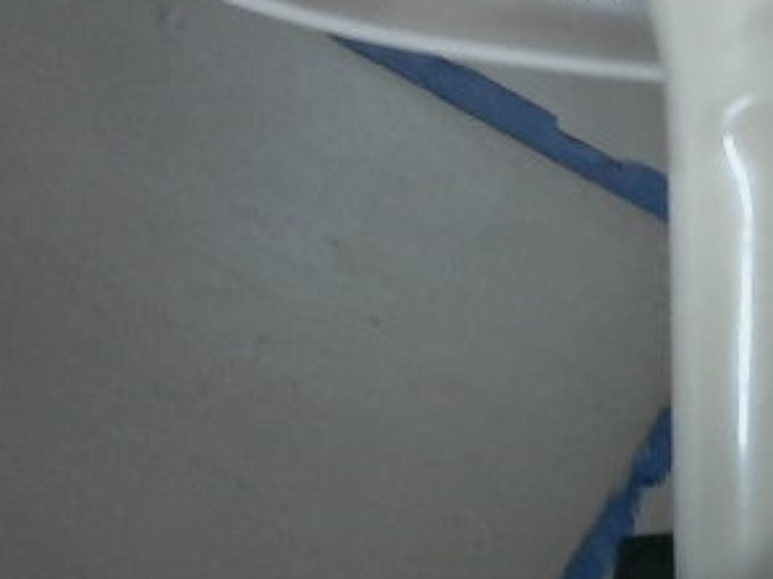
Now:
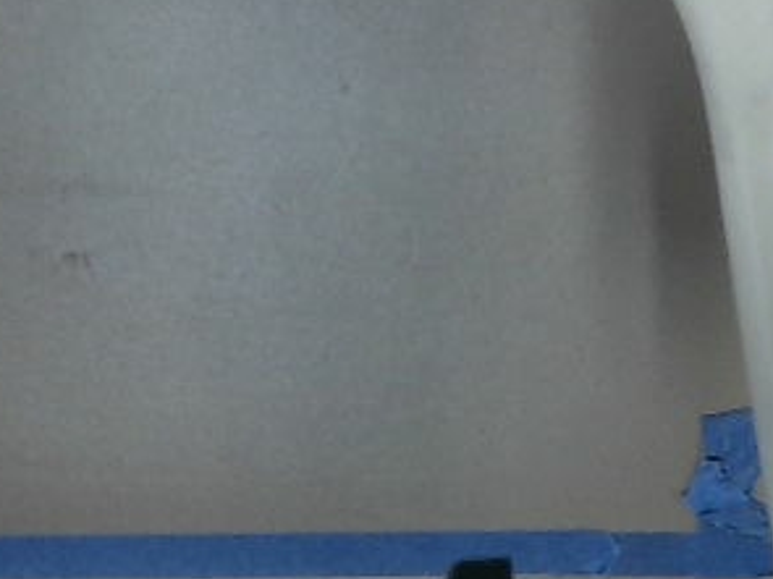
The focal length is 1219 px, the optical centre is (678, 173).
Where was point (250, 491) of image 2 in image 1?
out of view
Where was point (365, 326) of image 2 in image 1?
out of view
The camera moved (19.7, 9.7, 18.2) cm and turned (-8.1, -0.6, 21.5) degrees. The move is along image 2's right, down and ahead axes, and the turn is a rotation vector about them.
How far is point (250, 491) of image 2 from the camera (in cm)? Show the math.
Same point in image 1: out of view, so can't triangulate
Depth ≈ 21.5 cm
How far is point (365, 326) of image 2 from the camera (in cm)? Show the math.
Same point in image 1: out of view, so can't triangulate
Depth ≈ 20.3 cm
